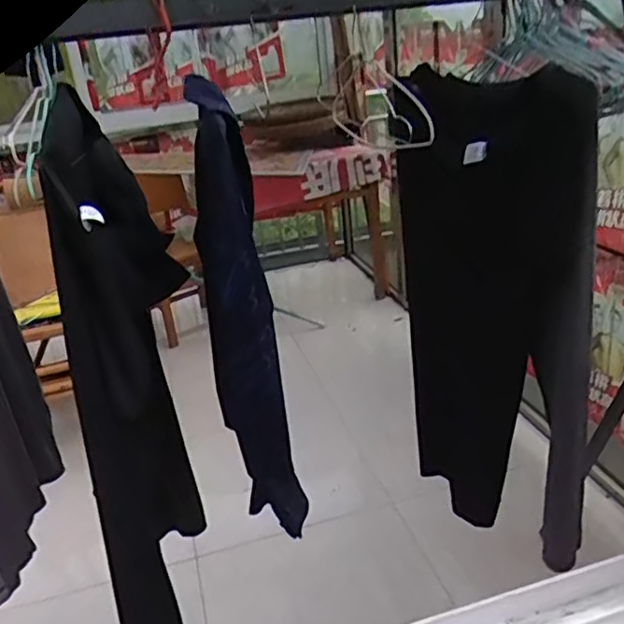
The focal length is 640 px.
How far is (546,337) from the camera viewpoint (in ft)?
4.106

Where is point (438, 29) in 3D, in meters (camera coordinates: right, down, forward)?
(0.451, -1.008, 2.269)

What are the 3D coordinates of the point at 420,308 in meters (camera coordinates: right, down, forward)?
(0.246, -0.007, 1.438)

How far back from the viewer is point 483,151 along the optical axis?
1.045 m

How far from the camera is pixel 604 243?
1832 millimetres

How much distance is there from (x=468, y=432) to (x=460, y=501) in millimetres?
179

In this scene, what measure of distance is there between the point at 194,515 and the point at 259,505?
0.521 metres

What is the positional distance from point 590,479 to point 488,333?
101.8cm

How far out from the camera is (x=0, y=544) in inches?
39.38

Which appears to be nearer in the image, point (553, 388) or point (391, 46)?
point (553, 388)

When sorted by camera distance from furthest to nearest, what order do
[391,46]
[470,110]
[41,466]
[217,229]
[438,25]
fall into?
[391,46]
[438,25]
[41,466]
[470,110]
[217,229]

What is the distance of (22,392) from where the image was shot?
1.218m

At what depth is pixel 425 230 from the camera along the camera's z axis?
1.291 meters

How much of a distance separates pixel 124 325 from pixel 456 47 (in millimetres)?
1769

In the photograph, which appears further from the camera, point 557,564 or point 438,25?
point 438,25

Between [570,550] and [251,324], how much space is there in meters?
0.964

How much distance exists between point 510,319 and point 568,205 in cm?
34.5

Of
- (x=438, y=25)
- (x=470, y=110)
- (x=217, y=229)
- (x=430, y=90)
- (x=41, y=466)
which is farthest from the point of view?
(x=438, y=25)

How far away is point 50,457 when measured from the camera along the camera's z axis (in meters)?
1.328

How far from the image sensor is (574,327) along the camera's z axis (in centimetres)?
119.1

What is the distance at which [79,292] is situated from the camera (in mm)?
855

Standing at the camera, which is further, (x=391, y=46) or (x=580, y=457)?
(x=391, y=46)

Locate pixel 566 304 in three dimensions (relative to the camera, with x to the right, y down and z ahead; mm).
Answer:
(468, -15, 1168)
